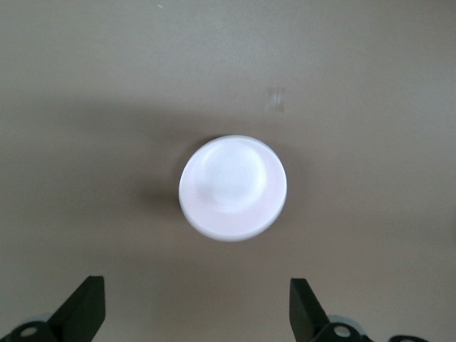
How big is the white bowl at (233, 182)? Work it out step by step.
True size ≈ 12.9 cm
Edge pixels: (179, 188), (286, 188)
Size in pixels = 286 − 179 = 107 px
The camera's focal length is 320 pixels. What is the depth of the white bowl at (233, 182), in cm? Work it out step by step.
Distance = focal length × true size / size in pixels = 320 × 12.9 / 107 = 38.6 cm
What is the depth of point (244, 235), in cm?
39.3
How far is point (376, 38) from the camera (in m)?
0.364
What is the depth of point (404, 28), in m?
0.364
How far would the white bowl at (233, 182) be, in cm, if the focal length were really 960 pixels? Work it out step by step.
Distance = focal length × true size / size in pixels = 960 × 12.9 / 107 = 115.7 cm
